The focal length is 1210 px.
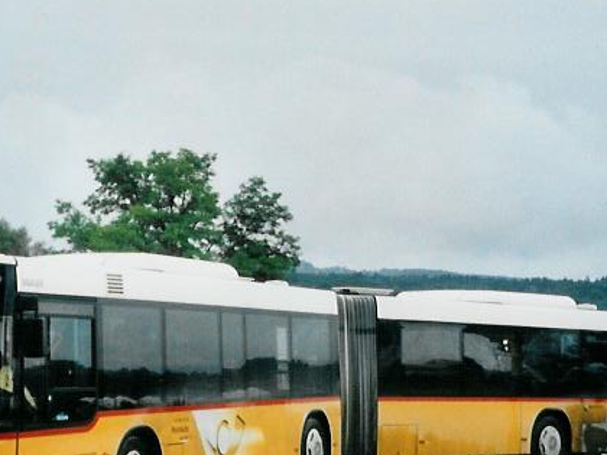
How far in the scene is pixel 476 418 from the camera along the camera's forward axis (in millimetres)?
20693

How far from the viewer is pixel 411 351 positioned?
2038cm

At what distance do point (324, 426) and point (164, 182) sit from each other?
41838 mm

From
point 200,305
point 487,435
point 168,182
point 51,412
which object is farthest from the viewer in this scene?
point 168,182

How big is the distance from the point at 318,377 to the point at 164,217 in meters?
40.5

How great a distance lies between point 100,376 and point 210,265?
10.8 ft

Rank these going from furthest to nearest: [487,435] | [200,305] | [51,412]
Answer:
[487,435] > [200,305] > [51,412]

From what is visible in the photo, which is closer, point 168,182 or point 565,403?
point 565,403

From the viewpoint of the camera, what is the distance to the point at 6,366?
11.6 metres

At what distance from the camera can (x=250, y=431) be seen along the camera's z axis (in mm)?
16232

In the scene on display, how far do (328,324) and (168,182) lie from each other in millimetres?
41110

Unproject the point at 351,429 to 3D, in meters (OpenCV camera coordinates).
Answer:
(0.76, 3.22, 19.29)

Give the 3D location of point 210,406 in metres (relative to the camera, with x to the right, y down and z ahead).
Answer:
(-1.19, 2.28, 15.28)

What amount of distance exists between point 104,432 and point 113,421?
204 mm

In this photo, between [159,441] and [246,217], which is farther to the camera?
[246,217]

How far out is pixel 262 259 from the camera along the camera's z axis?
199 ft

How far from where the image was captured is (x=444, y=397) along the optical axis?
20.5 m

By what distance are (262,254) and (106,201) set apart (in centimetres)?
849

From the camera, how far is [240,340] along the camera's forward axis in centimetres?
1621

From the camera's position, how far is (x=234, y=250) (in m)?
60.8

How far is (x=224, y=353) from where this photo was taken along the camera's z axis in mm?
15765

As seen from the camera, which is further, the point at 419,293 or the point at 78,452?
the point at 419,293

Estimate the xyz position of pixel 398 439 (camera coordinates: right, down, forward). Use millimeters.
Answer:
(1548, 3493, 19976)
